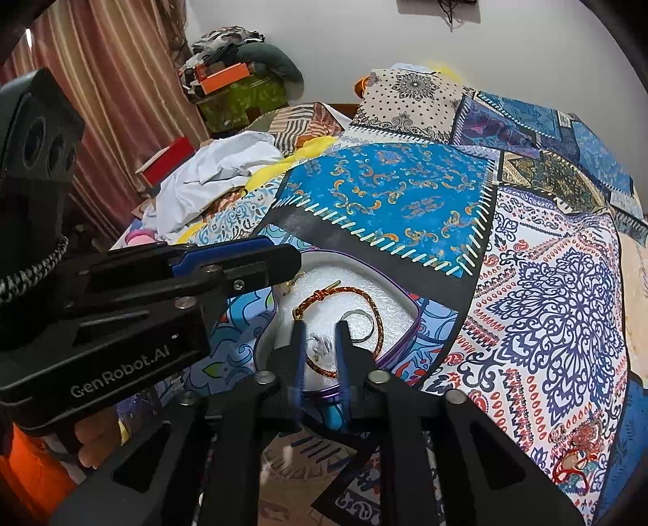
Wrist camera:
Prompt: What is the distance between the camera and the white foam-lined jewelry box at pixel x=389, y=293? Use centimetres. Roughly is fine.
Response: about 15 centimetres

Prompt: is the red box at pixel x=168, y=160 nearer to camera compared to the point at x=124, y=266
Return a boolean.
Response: false

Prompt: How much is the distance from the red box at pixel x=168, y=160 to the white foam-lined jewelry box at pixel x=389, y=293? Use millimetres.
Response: about 1145 millimetres

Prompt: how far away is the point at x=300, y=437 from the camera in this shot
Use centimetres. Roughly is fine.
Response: about 13 centimetres

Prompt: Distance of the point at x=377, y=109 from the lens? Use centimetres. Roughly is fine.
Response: about 46 centimetres

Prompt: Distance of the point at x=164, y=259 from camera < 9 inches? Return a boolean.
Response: true

